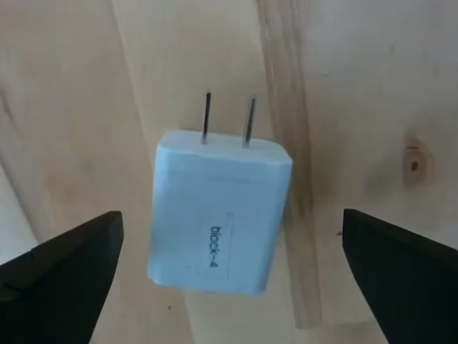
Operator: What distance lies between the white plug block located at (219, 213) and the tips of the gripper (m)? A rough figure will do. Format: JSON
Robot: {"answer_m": 0.02}
